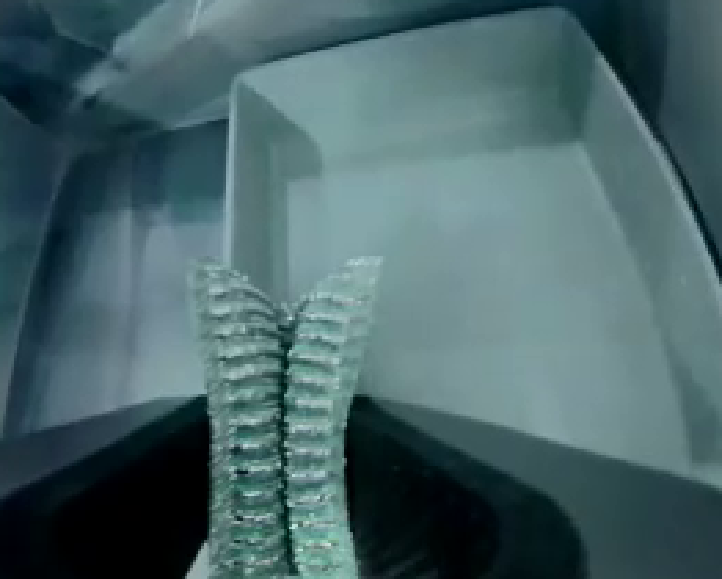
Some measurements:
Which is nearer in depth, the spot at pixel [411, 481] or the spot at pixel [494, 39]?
spot at pixel [411, 481]
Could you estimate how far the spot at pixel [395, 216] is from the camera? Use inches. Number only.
7
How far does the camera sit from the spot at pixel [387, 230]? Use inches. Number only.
7
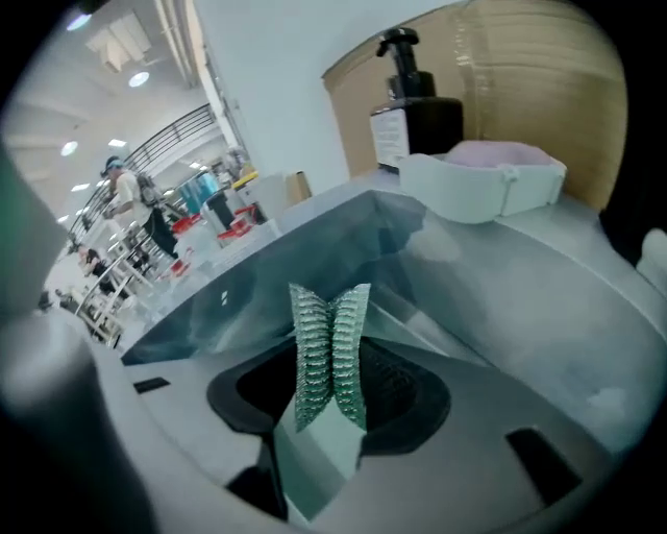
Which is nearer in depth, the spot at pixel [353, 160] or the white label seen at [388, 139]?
white label seen at [388, 139]
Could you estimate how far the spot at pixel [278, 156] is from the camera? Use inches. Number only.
30
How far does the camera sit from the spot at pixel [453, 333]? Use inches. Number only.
5
